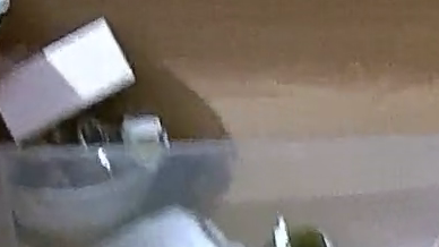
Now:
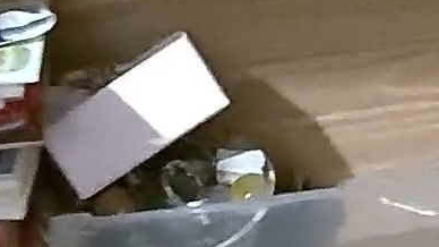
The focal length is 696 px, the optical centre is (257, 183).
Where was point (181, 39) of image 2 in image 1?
[101, 25]
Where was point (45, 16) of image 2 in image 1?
out of view
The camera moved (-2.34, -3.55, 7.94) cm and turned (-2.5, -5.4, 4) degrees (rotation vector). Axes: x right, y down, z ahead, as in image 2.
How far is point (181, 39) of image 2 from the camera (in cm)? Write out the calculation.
In image 1: (101, 25)
Lens distortion: too large to triangulate
Estimated depth ≈ 26.6 cm
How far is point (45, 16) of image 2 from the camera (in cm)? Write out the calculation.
In image 1: out of view, so can't triangulate
Estimated depth ≈ 24.3 cm
